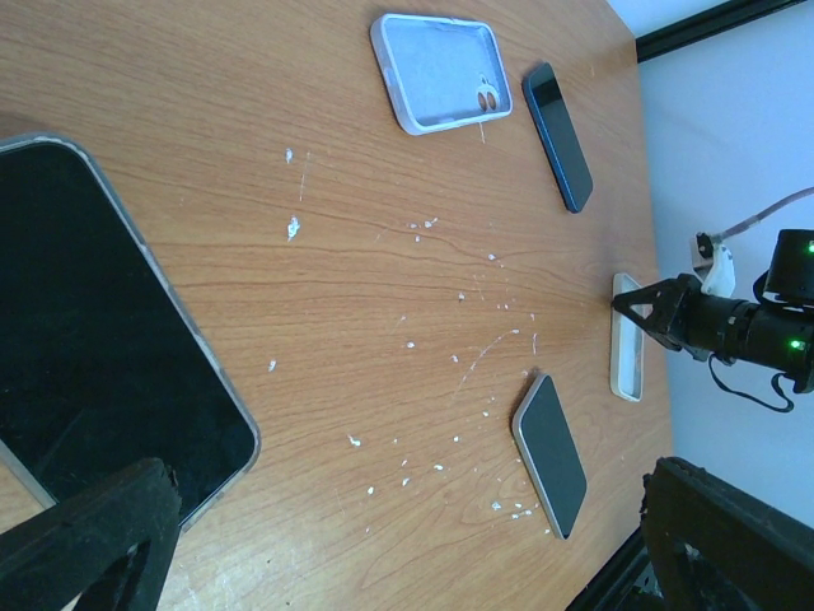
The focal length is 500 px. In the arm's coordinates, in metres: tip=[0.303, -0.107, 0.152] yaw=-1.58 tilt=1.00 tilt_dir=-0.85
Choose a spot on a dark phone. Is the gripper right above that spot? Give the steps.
Dark phone: pixel (111, 385)
Going straight down, the gripper lands at: (134, 442)
Gap right in the picture ~ -0.009 m
Gap up in the picture ~ 0.020 m
Picture right, in the arm's axes = (cos(yaw), sin(yaw)) = (cos(-1.58), sin(-1.58)) = (-0.009, -1.000)
Picture up, in the arm's axes = (-sin(yaw), cos(yaw)) = (1.000, -0.009)
Move = gap right * picture right + gap up * picture up = -0.009 * (-0.009, -1.000) + 0.020 * (1.000, -0.009) = (0.020, 0.009) m
Target = tip + move = (0.303, -0.107) + (0.020, 0.009) = (0.323, -0.098) m
Distance to move = sqrt(0.020**2 + 0.009**2) = 0.022 m
Lined up (within 0.02 m)? 0.022 >= 0.02, so no
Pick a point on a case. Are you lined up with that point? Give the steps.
Case: pixel (439, 63)
Going straight down, the gripper lands at: (134, 442)
Gap right in the picture ~ 0.188 m
Gap up in the picture ~ 0.255 m
Picture right, in the arm's axes = (cos(yaw), sin(yaw)) = (cos(-1.58), sin(-1.58)) = (-0.009, -1.000)
Picture up, in the arm's axes = (-sin(yaw), cos(yaw)) = (1.000, -0.009)
Move = gap right * picture right + gap up * picture up = 0.188 * (-0.009, -1.000) + 0.255 * (1.000, -0.009) = (0.253, -0.190) m
Target = tip + move = (0.303, -0.107) + (0.253, -0.190) = (0.556, -0.297) m
Distance to move = sqrt(0.253**2 + (-0.190)**2) = 0.316 m
Lined up (within 0.02 m)? 0.316 >= 0.02, so no
